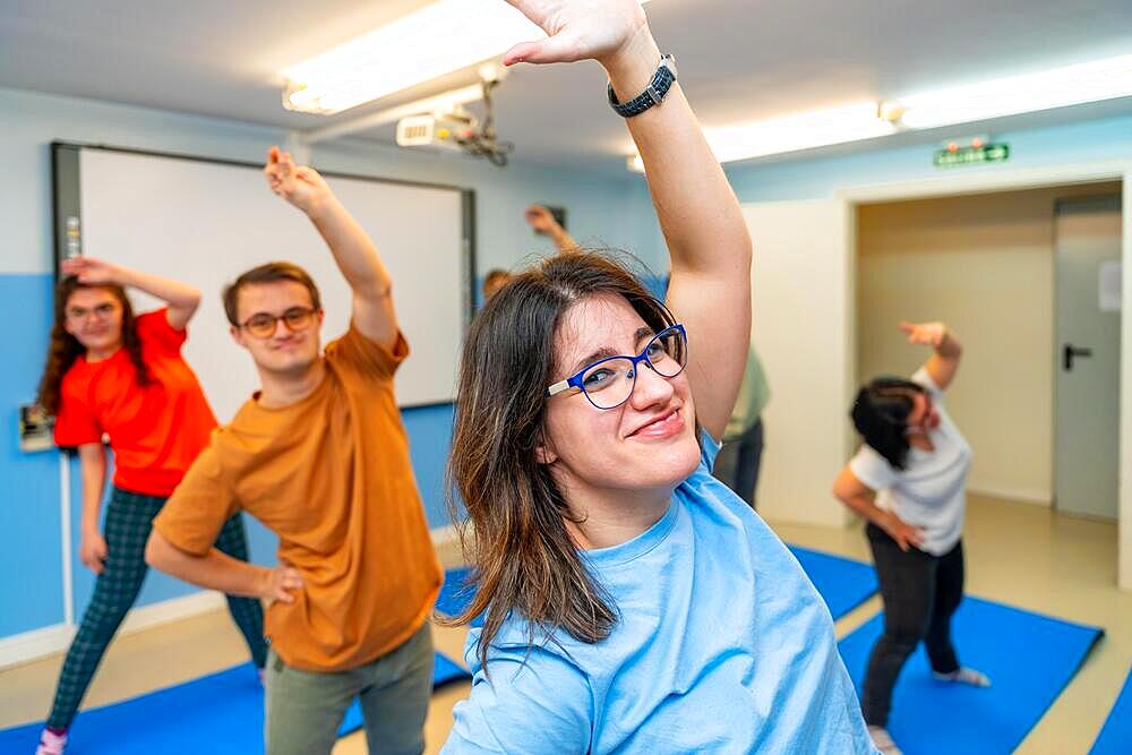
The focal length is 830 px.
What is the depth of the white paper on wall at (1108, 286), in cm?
557.4
